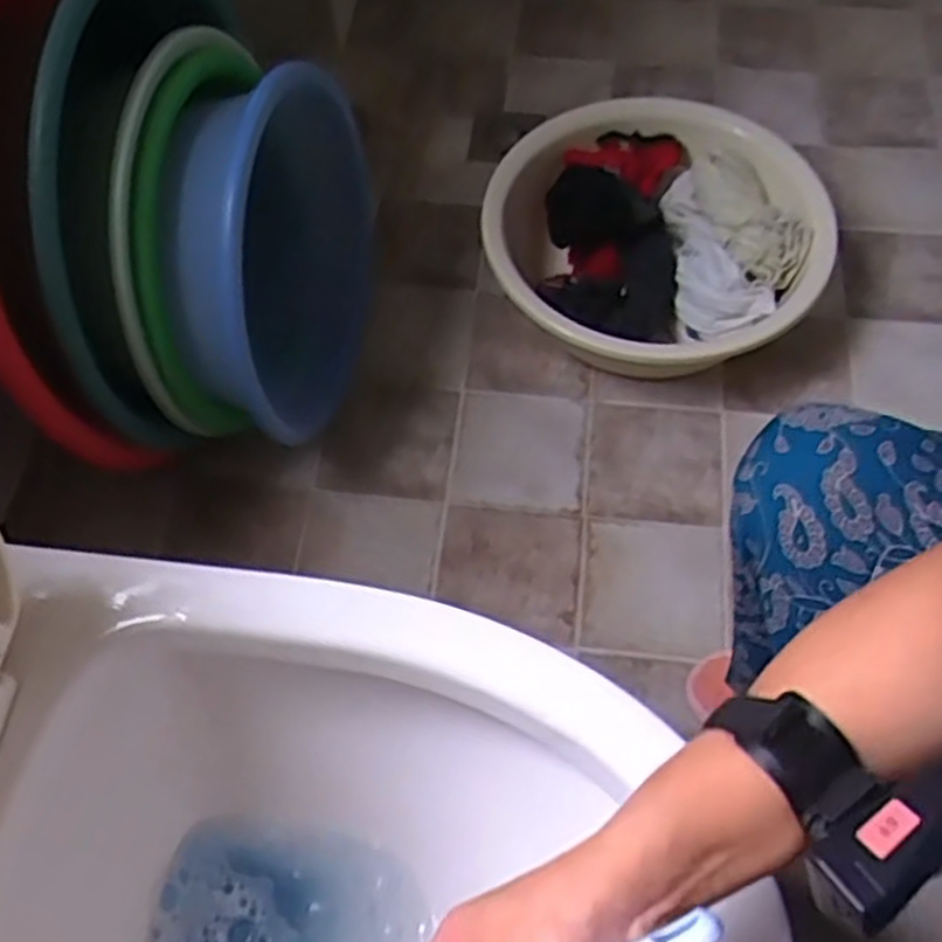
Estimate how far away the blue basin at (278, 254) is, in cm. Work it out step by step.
Opposite edges: (288, 61), (288, 445)
True span ≈ 39.4 cm
Apparent span = 445 - 61 = 384 px
Focal length ≈ 920 px
Distance from the camera = focal length × true span / apparent span = 920 × 39.4 / 384 = 94.4 cm
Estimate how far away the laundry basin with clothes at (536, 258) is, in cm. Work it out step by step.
Opposite edges: (481, 238), (838, 238)
True span ≈ 41.0 cm
Apparent span = 838 - 481 = 357 px
Distance from the camera = focal length × true span / apparent span = 920 × 41.0 / 357 = 105.7 cm
